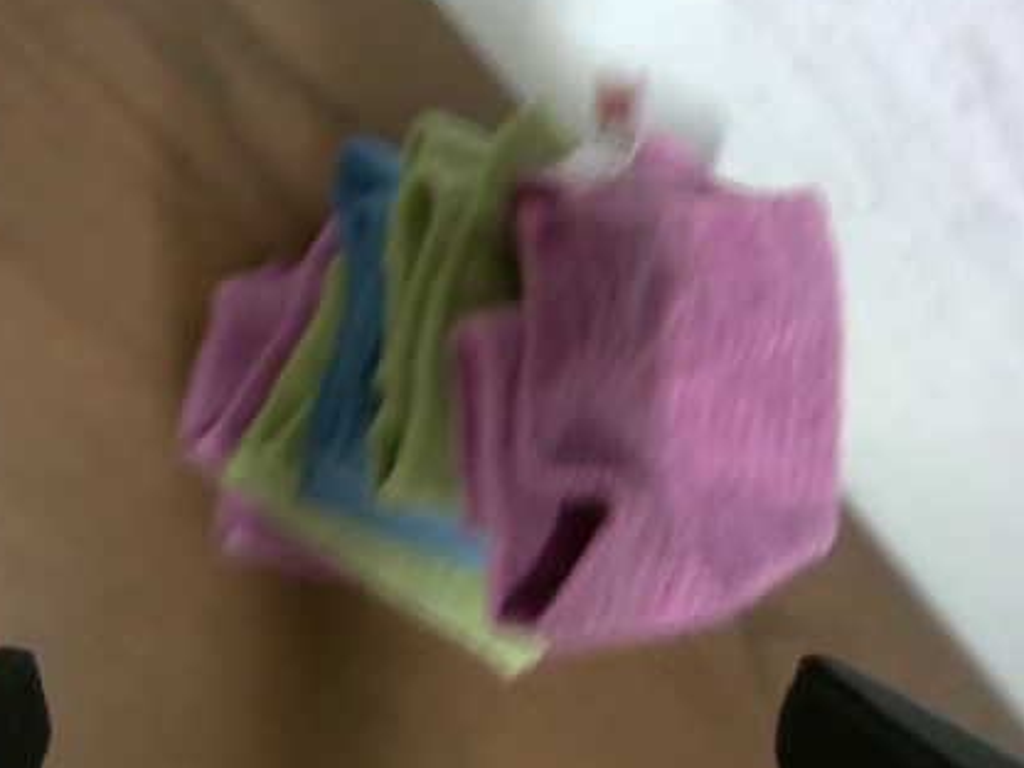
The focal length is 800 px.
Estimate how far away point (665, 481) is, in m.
0.213
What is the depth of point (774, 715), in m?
0.434
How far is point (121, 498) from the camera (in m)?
0.276
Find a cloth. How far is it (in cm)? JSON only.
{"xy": [648, 385], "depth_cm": 20.5}
